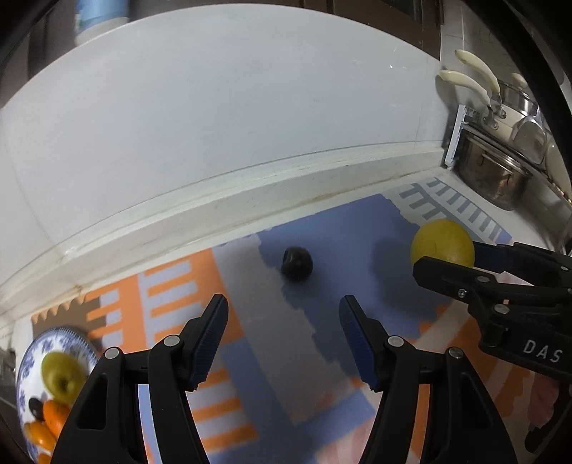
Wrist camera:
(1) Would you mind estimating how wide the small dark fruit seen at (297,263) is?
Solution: About 0.028 m.
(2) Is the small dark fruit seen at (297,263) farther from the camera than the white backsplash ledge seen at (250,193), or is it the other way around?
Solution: Farther: the white backsplash ledge
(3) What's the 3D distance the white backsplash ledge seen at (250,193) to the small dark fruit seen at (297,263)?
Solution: Just about 0.100 m.
